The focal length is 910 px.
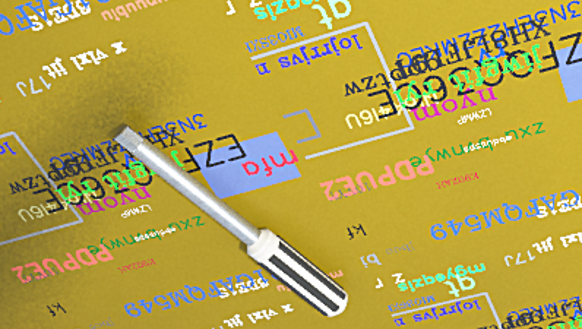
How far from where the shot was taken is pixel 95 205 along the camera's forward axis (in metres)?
0.465

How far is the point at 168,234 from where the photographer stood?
47.3 cm

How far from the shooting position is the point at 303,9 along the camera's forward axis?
1.250 feet

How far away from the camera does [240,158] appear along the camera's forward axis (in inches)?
17.17

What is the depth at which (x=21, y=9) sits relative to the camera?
39.8 centimetres

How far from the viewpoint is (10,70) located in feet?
1.374

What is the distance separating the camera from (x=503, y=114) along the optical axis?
1.322 ft

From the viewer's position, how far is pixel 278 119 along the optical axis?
0.419 metres
